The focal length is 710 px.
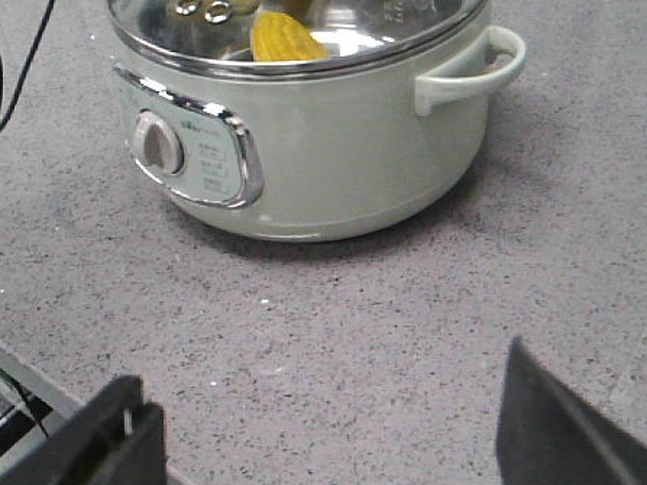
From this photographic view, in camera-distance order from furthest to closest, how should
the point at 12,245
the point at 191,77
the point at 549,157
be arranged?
the point at 549,157
the point at 12,245
the point at 191,77

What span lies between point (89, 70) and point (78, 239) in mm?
235

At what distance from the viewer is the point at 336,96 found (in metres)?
0.370

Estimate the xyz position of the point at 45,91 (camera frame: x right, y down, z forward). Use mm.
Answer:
(-247, -134, 630)

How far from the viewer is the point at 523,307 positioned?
0.419 metres

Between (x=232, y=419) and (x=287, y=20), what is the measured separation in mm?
278

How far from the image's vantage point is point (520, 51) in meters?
0.390

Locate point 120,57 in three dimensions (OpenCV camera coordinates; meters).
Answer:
(-0.121, -0.111, 0.424)

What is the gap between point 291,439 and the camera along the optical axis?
36.5cm

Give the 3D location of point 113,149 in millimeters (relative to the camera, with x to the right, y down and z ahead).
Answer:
(-166, -73, 561)

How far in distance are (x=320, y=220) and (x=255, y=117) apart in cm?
7.9

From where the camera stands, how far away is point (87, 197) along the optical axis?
51.9cm

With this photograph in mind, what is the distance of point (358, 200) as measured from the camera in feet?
1.375

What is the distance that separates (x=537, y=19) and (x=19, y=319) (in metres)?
0.519

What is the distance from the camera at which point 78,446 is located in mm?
89

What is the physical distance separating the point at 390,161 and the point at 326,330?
105 millimetres

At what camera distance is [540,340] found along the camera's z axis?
40.1 cm

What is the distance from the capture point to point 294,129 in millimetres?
380

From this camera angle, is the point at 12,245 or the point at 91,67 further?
the point at 91,67

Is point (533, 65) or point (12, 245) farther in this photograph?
point (533, 65)

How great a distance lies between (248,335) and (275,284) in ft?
0.136

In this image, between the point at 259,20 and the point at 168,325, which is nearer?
the point at 168,325

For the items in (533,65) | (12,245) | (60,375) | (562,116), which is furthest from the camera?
(533,65)
